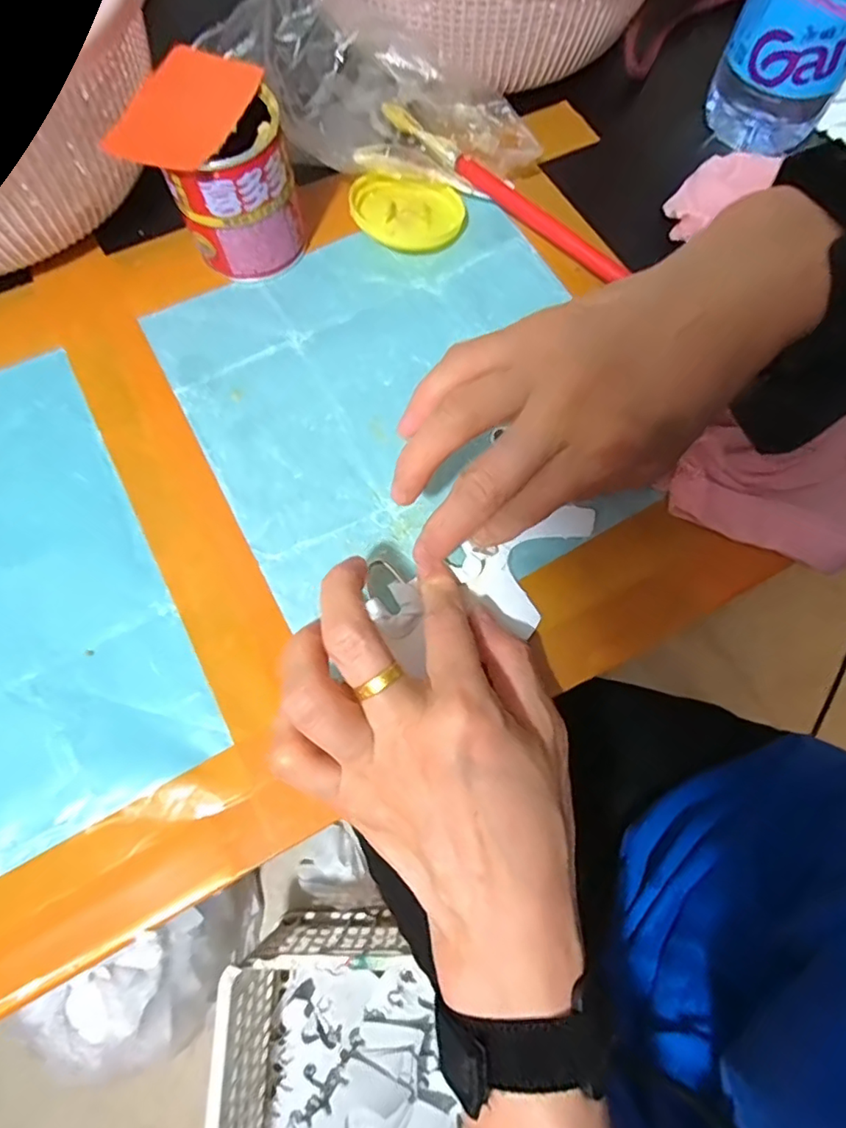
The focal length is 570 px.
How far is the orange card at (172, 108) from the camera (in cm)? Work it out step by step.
Edges: (102, 147), (262, 70)
Actual size ≈ 8.6 cm
Apparent size = sqrt((262 - 102)^2 + (147 - 70)^2) = 178 px
Distance from the camera = focal length * actual size / apparent size = 570 * 8.6 / 178 = 27.5 cm
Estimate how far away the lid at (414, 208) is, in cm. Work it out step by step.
Edges: (349, 210), (466, 220)
Actual size ≈ 6.9 cm
Apparent size = sqrt((466 - 349)^2 + (220 - 210)^2) = 117 px
Distance from the camera = focal length * actual size / apparent size = 570 * 6.9 / 117 = 33.6 cm
